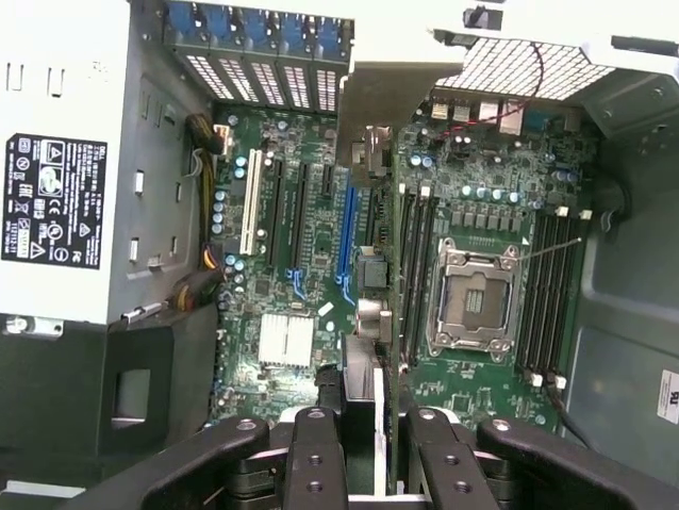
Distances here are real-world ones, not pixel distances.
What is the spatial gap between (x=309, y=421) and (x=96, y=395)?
16.5 cm

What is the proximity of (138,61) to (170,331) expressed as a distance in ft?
0.49

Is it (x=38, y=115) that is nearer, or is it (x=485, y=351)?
(x=38, y=115)

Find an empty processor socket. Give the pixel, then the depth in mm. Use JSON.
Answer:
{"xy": [473, 299], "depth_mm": 360}

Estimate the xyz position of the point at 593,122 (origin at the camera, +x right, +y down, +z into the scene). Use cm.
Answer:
(20.5, -10.7, 33.6)

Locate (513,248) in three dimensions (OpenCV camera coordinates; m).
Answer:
(0.150, -0.005, 0.360)

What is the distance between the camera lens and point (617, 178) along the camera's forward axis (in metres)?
0.33

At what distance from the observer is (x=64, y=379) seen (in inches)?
8.41

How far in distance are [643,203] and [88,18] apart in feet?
1.20

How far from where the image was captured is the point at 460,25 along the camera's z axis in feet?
0.67

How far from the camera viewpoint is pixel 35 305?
21.2cm

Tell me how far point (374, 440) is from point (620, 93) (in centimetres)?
27.9

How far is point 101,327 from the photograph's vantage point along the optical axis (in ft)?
0.70

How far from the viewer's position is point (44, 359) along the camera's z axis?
213 millimetres

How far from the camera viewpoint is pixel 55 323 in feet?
0.70

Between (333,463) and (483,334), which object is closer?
(333,463)

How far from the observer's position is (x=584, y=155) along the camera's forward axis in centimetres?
35.8

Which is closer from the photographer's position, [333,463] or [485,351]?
[333,463]
